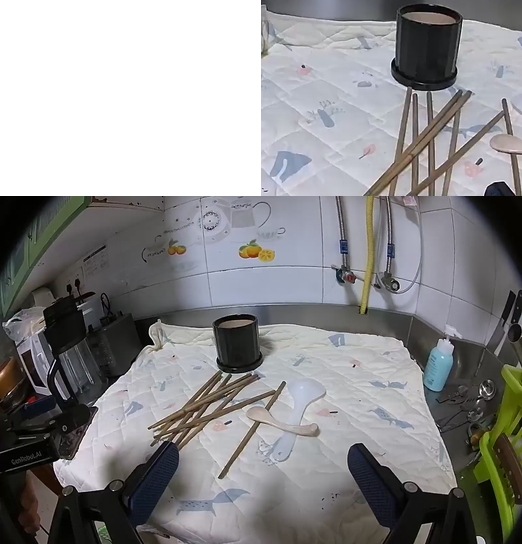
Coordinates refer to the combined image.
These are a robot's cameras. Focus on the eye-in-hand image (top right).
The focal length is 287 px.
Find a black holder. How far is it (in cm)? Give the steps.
Location: (427, 52)
Endpoints: (395, 44), (457, 51)
Apparent span = √((457 − 395)² + (51 − 44)²) = 62 px
Real span ≈ 9.6 cm
Depth = focal length × real span ÷ apparent span = 287 × 9.6 ÷ 62 = 44.4 cm
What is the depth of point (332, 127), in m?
0.373
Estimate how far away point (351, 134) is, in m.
0.363
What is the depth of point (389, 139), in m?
0.354
